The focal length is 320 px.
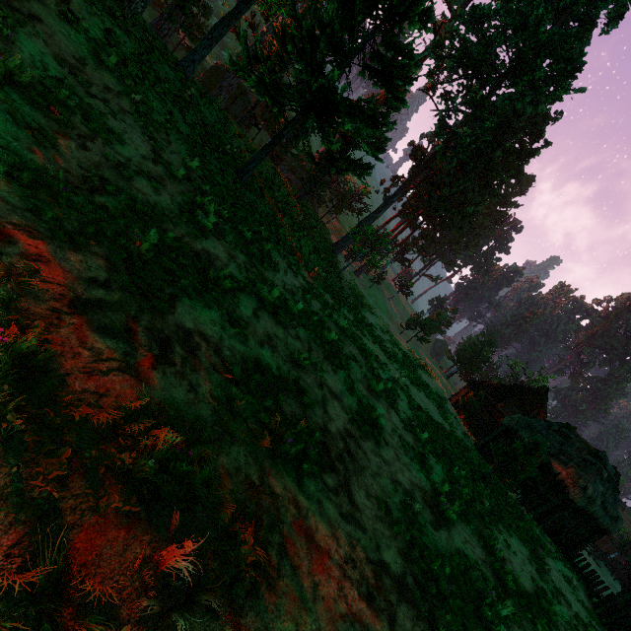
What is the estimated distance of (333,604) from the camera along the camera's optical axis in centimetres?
360

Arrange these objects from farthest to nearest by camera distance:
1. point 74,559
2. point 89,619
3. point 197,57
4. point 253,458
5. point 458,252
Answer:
point 458,252, point 197,57, point 253,458, point 74,559, point 89,619

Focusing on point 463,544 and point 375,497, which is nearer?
point 375,497

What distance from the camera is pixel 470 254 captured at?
231 feet

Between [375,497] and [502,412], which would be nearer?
[375,497]

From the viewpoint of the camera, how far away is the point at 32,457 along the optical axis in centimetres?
216

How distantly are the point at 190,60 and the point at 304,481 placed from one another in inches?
818

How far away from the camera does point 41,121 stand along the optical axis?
6230mm

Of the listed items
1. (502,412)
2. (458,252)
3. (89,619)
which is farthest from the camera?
(458,252)

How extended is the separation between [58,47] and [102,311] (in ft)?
32.3

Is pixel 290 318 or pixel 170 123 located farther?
pixel 170 123

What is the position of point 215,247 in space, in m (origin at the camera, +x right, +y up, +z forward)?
(-3.01, 2.03, 9.49)

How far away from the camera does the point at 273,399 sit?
5.98 metres

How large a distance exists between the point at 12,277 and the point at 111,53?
39.7ft

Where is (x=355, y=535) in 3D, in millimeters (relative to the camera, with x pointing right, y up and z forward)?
(640, -3530, 5055)

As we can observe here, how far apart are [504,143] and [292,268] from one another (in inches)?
1282

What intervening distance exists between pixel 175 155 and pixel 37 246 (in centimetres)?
950

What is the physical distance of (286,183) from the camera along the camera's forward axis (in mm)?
26594

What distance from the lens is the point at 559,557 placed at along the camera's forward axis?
655 inches

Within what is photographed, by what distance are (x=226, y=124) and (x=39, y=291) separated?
68.9ft

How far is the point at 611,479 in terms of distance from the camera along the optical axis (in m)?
20.8

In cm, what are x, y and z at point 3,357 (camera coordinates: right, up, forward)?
(-233, -31, 235)

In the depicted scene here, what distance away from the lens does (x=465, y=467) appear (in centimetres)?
1513
